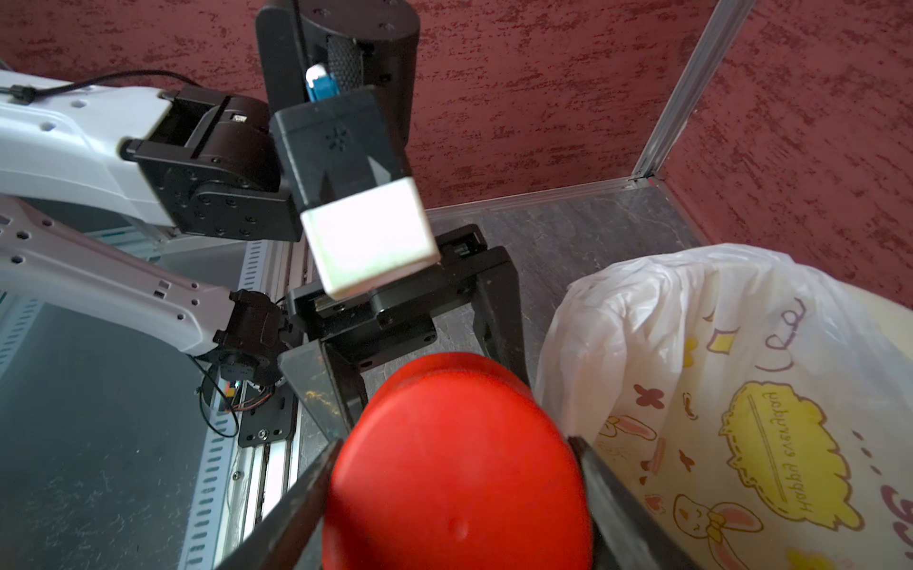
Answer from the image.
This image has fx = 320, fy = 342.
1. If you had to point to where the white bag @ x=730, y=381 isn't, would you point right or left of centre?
left
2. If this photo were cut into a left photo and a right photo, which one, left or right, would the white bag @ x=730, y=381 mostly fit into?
right
